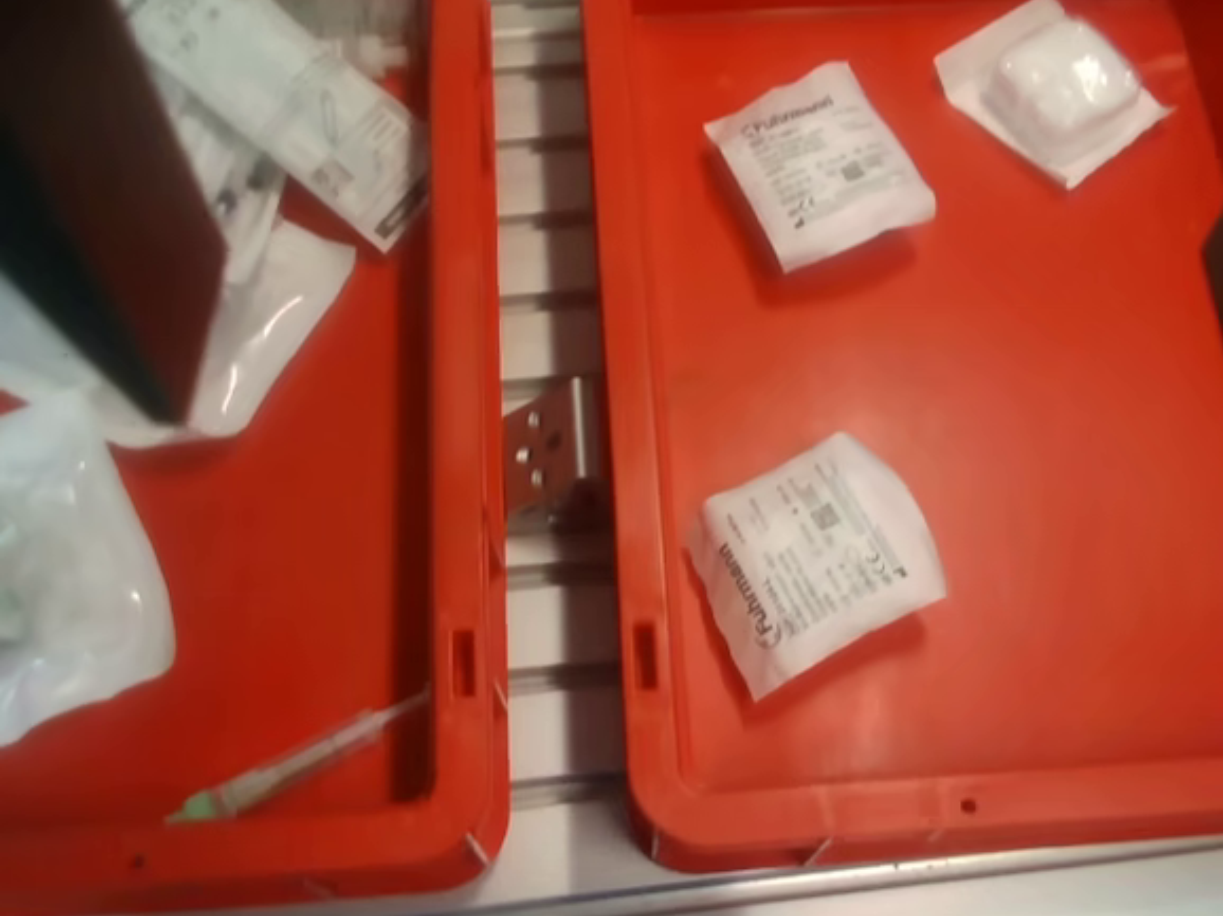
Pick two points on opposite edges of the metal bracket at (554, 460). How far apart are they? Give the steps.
Physical span ≈ 5.5 cm
Edges: (554, 388), (554, 527)
Span in the image = 527 - 388 = 139 px
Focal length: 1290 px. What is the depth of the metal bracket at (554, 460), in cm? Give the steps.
Distance from the camera = focal length × physical span / span in the image = 1290 × 5.5 / 139 = 51.0 cm
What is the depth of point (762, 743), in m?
0.462
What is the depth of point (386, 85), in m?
0.569
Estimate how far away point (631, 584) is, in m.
0.406
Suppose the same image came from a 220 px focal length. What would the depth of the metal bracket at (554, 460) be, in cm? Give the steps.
Distance from the camera = focal length × physical span / span in the image = 220 × 5.5 / 139 = 8.7 cm
